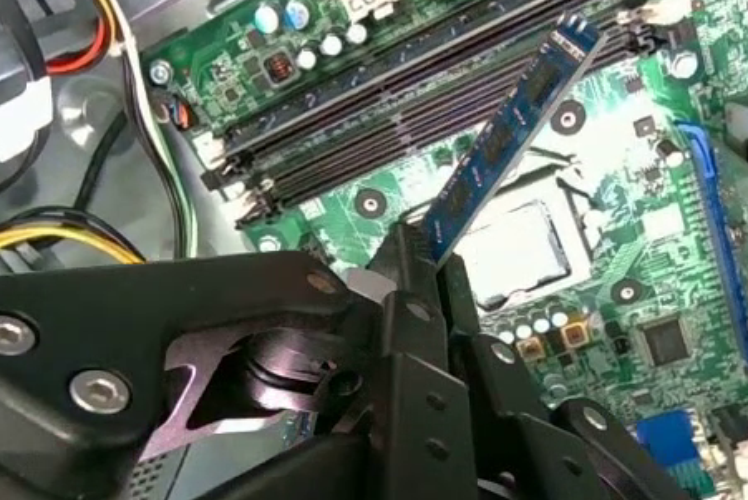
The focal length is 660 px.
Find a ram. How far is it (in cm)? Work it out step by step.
Position in the image: (505, 137)
Edge pixels: (430, 247), (586, 24)
Apparent span = sqrt((586 - 430)^2 + (247 - 24)^2) = 272 px
Real span: about 5.9 cm
Depth = focal length * real span / apparent span = 660 * 5.9 / 272 = 14.3 cm
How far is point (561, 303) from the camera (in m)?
0.261
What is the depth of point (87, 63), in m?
0.198
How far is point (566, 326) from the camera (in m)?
0.260
